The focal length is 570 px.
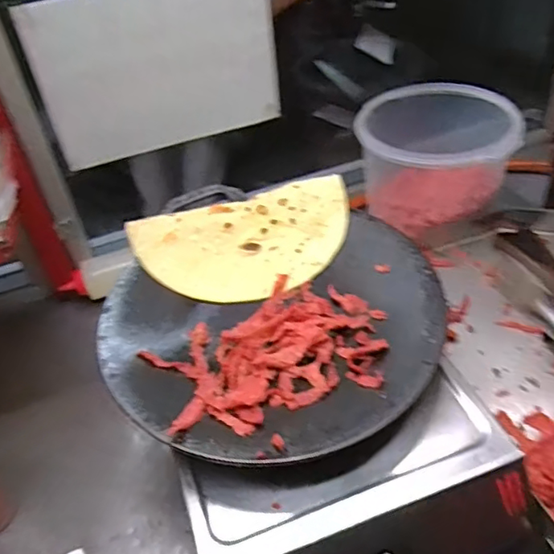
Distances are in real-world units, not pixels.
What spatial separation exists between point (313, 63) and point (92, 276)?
1.219 meters

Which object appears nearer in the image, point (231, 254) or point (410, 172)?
point (231, 254)

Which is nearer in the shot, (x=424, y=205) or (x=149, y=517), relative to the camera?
(x=149, y=517)

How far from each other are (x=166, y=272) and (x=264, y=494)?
267mm

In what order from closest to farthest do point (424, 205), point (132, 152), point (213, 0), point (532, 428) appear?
point (532, 428)
point (213, 0)
point (132, 152)
point (424, 205)

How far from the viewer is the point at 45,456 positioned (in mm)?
661

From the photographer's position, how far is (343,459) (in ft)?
1.659

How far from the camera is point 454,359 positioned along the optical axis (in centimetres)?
65.8

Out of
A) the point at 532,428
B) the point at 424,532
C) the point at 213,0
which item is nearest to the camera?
the point at 424,532

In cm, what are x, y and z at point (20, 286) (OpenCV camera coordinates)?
(-38.7, 1.4, 85.7)

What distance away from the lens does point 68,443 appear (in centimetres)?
67.2

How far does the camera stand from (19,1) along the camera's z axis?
24.64 inches

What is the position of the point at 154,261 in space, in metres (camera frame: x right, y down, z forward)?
(-0.138, -0.017, 0.644)

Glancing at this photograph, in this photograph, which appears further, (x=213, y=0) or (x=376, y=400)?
(x=213, y=0)

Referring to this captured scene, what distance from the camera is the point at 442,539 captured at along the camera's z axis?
1.545 feet

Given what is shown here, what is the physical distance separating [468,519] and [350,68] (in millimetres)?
1579

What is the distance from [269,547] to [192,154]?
161.5cm

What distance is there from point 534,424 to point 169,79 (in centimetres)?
59.5

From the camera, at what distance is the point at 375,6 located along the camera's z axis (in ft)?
5.336

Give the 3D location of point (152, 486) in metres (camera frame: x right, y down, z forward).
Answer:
(-0.134, 0.225, 0.619)

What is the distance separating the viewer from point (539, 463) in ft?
1.809

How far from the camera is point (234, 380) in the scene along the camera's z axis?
523 mm

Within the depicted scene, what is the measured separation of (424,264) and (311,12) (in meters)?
1.353
